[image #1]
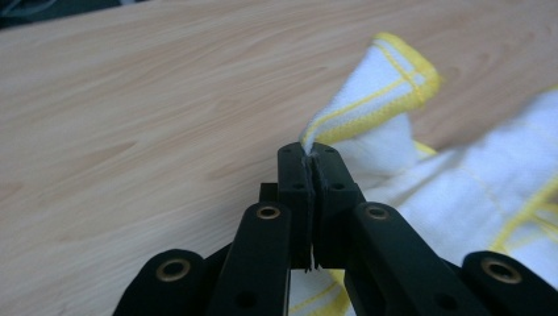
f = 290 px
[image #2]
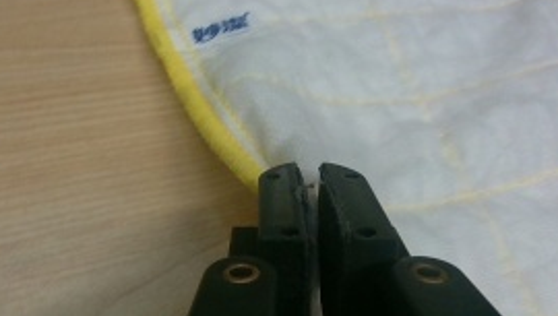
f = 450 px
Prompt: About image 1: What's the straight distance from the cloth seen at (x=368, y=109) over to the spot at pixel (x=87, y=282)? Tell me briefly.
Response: I get 17.7 cm.

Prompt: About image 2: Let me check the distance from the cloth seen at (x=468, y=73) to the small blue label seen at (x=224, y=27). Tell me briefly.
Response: approx 10.3 cm

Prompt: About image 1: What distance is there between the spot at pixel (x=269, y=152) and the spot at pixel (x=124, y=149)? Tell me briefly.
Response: Approximately 10.4 cm.

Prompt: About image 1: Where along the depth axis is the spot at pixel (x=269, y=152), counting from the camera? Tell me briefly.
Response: Somewhere near 20.9 cm.

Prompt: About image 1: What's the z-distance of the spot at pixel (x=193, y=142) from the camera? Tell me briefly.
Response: It's about 21.1 cm away.

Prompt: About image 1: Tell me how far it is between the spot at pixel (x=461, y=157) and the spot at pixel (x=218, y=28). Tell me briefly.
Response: Approximately 25.4 cm.

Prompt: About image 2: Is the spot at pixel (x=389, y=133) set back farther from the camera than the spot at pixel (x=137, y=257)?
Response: Yep

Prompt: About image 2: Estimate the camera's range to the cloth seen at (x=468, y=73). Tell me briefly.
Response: Roughly 19.3 cm.

